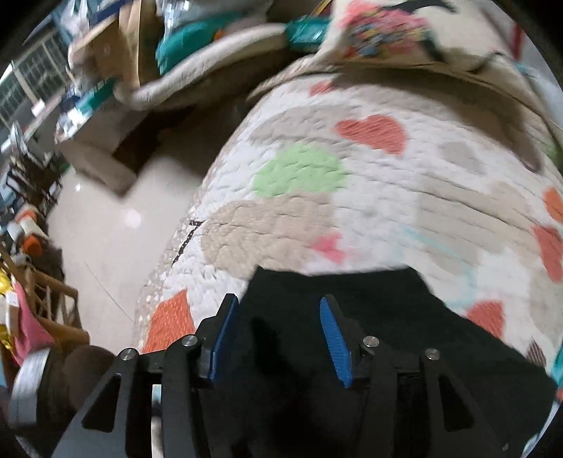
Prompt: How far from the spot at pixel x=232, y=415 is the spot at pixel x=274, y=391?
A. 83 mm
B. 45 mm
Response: B. 45 mm

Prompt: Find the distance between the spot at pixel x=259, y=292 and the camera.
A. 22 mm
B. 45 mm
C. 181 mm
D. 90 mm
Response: C. 181 mm

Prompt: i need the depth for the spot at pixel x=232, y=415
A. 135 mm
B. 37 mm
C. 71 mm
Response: A. 135 mm

